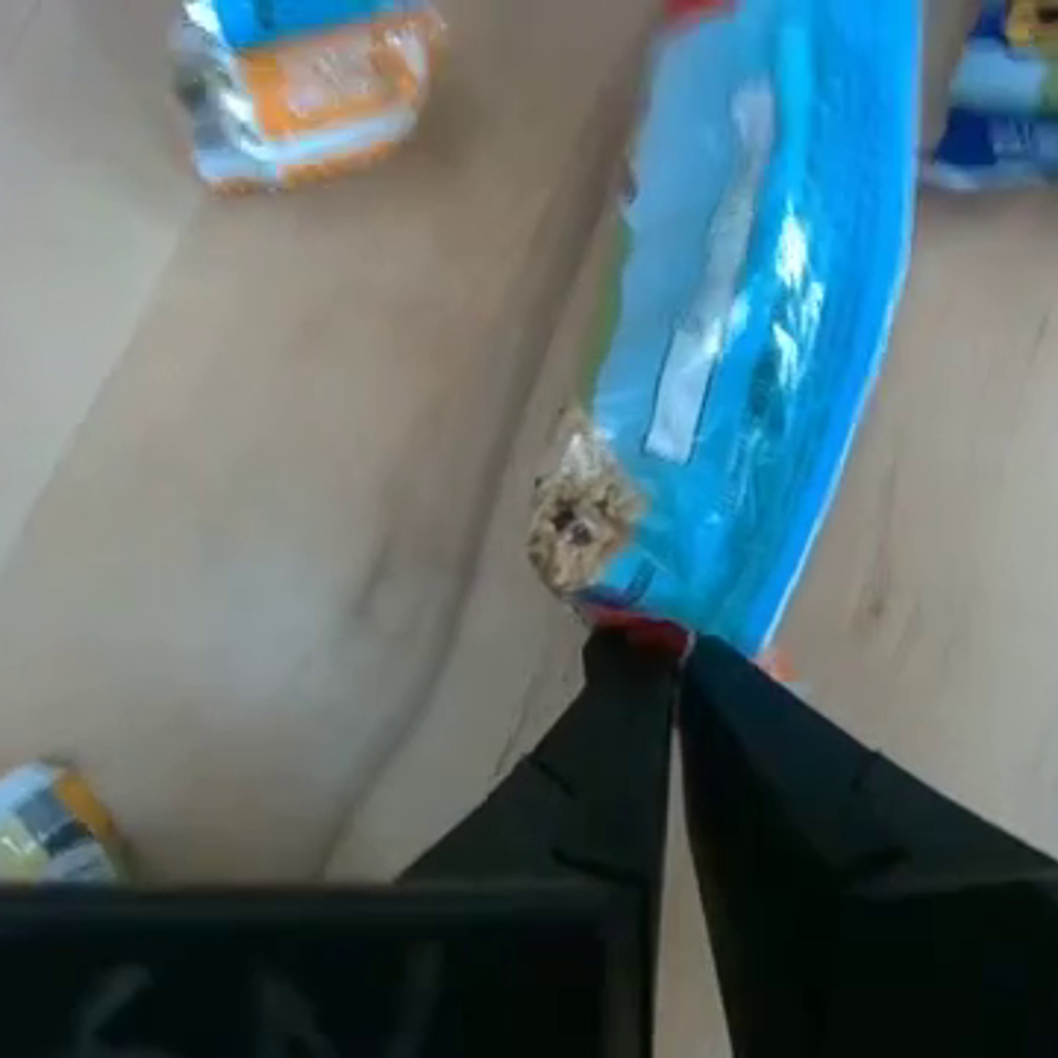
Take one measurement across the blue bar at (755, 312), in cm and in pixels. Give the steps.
True size ≈ 3.1 cm
Endpoints: (620, 287), (885, 337)
Size in pixels = sqrt((885 - 620)^2 + (337 - 287)^2) = 270 px
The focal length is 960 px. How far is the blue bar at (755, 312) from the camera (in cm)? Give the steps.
Depth = focal length * true size / size in pixels = 960 * 3.1 / 270 = 11.0 cm
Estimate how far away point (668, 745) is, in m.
0.079
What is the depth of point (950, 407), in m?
0.131
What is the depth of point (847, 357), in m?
0.109
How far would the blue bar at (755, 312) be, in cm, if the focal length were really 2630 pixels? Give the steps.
Depth = focal length * true size / size in pixels = 2630 * 3.1 / 270 = 30.2 cm
